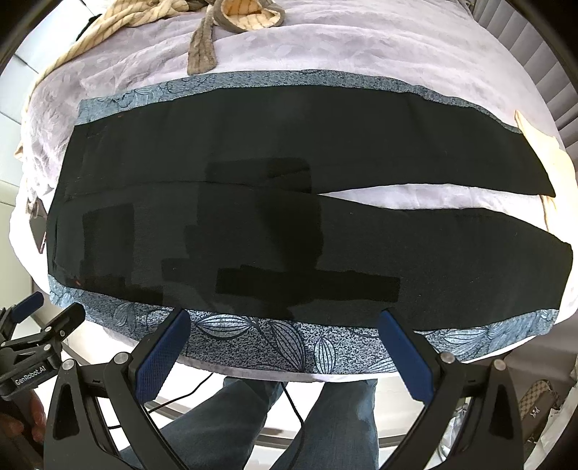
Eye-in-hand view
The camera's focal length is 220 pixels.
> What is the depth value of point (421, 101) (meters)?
0.183 m.
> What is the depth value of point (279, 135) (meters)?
0.192 m.
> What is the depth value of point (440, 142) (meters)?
0.171 m.
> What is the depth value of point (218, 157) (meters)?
0.196 m.
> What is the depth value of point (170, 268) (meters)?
0.181 m.
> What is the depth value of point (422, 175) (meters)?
0.170 m.
